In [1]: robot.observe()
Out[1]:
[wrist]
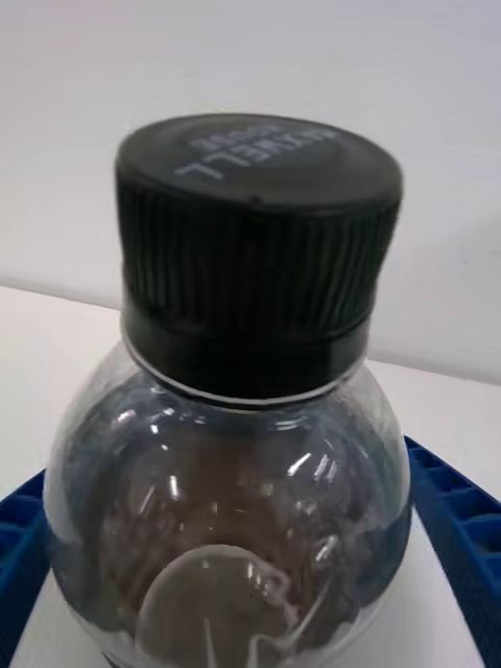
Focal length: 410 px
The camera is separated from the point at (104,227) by 0.264 m.
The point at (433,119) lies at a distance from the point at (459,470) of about 0.182 m.
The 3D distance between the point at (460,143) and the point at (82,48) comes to 0.187 m.
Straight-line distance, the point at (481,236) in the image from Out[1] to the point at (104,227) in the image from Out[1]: 0.224 m.
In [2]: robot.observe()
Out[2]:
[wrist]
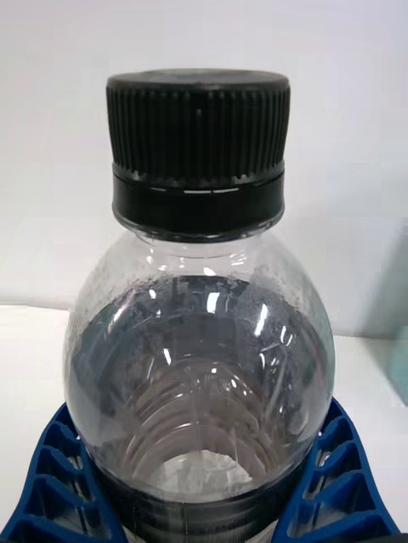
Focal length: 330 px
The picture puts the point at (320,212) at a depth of 0.316 m.
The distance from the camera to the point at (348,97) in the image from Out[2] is 0.264 m.
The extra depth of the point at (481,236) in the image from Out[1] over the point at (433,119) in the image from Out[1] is 0.032 m.
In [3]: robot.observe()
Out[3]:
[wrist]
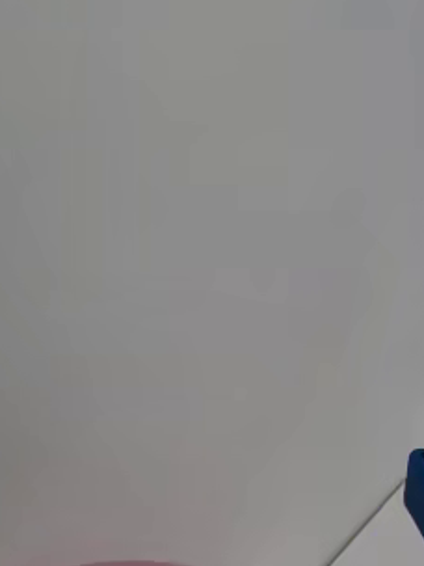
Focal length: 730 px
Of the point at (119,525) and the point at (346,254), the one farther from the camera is the point at (346,254).
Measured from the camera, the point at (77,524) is 0.285 m away.
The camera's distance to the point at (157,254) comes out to 0.271 m.
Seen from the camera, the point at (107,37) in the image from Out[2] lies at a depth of 0.238 m.
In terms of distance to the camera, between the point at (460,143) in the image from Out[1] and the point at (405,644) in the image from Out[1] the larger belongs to the point at (460,143) in the image from Out[1].
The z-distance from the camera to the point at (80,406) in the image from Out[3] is 0.264 m.
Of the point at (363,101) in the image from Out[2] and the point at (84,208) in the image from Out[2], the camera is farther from the point at (84,208) in the image from Out[2].
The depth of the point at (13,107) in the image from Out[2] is 0.264 m.
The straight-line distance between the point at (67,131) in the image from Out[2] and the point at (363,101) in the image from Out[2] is 0.242 m.
